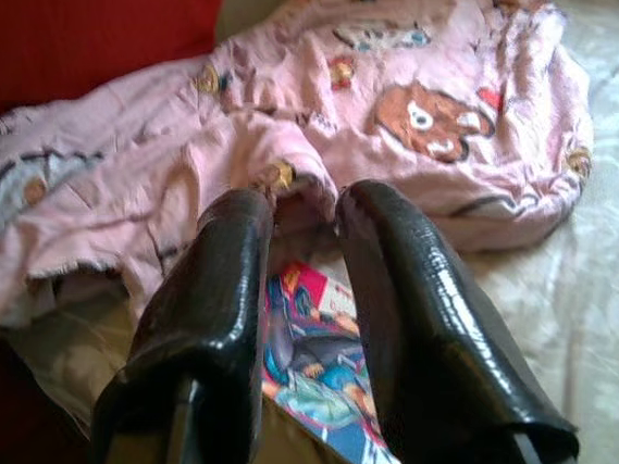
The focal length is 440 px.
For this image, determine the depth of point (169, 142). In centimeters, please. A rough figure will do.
63 centimeters
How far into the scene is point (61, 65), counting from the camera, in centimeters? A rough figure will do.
63 centimeters
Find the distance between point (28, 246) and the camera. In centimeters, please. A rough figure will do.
50 centimeters
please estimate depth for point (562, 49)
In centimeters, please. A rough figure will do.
85 centimeters
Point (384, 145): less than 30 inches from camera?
Yes
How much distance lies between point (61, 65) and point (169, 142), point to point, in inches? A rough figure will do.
8 inches
